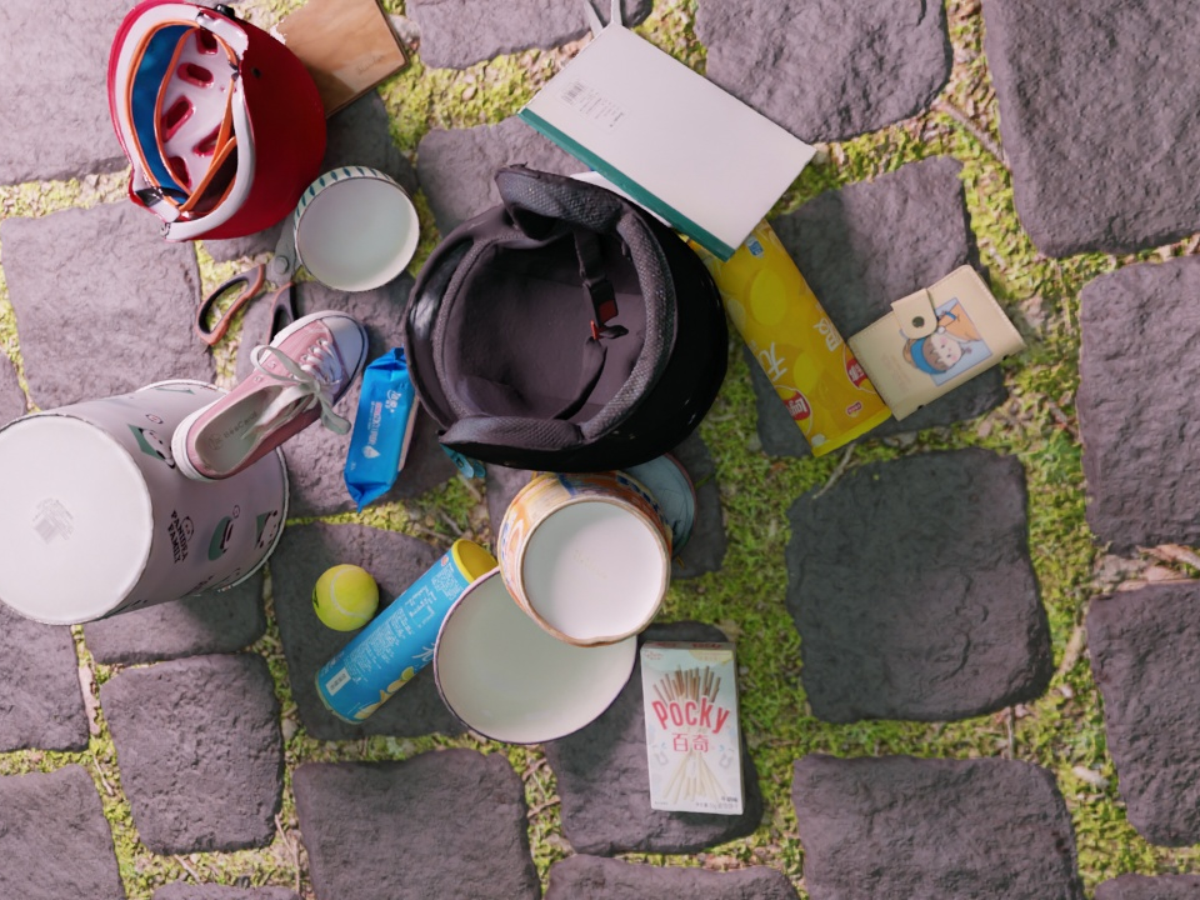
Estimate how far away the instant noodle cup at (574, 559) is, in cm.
93.9
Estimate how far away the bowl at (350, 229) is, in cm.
106.8
